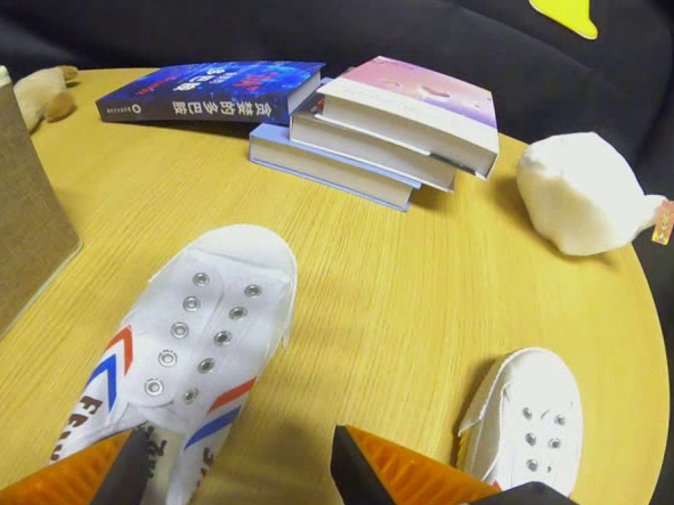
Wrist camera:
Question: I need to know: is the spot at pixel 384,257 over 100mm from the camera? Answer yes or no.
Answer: yes

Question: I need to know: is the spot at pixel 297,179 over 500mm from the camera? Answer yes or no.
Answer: no

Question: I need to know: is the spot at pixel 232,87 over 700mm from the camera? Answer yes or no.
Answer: no

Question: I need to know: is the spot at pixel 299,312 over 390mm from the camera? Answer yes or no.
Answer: no

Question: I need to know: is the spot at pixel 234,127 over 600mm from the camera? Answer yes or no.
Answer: no

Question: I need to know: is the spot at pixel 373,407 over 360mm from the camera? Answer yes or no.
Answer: no

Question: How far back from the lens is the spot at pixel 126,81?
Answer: about 541mm

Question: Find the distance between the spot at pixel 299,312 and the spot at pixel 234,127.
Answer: about 310mm

